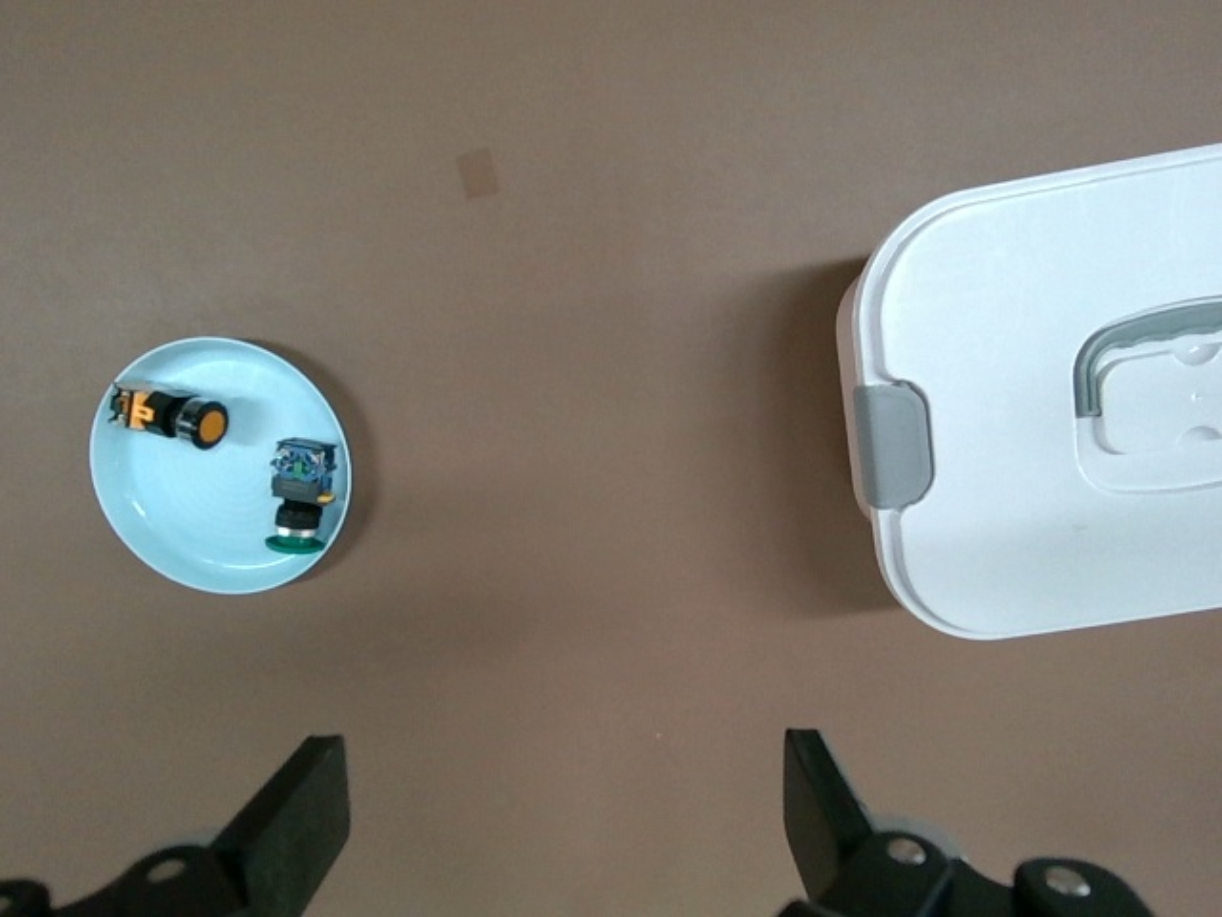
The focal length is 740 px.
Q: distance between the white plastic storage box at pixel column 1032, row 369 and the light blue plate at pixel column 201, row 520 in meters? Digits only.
0.552
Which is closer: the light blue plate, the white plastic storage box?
white plastic storage box
